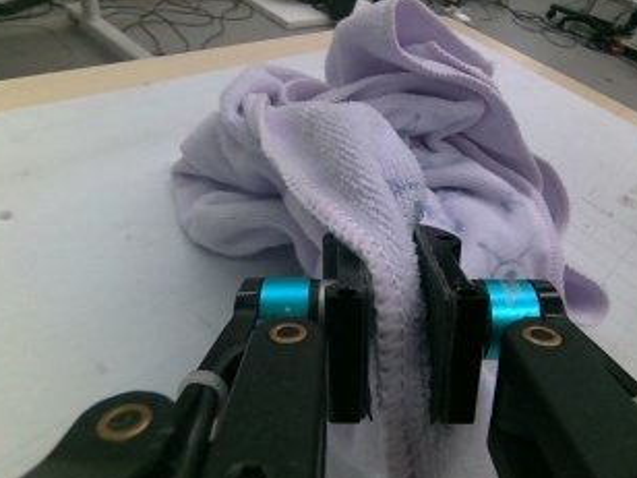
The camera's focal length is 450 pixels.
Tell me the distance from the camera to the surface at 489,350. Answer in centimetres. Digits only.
8.0
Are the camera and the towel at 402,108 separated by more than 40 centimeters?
no
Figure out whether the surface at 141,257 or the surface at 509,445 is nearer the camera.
surface at 509,445
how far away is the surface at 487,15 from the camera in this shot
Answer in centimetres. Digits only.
289.5
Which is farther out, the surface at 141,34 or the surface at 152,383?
surface at 141,34
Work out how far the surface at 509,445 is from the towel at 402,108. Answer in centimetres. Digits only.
15.3
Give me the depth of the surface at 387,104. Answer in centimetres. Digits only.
19.4
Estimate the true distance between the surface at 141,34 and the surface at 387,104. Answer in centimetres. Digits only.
195.5
